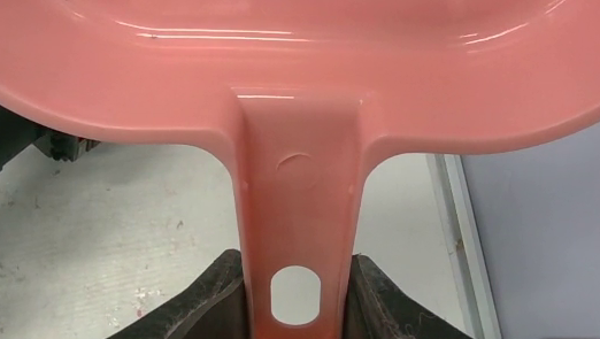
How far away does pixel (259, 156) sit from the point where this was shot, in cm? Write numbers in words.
ten centimetres
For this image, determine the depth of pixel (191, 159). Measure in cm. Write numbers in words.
forty-two centimetres
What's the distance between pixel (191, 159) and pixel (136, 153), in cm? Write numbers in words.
four centimetres
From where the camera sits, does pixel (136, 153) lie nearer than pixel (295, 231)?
no
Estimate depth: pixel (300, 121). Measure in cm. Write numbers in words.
ten centimetres
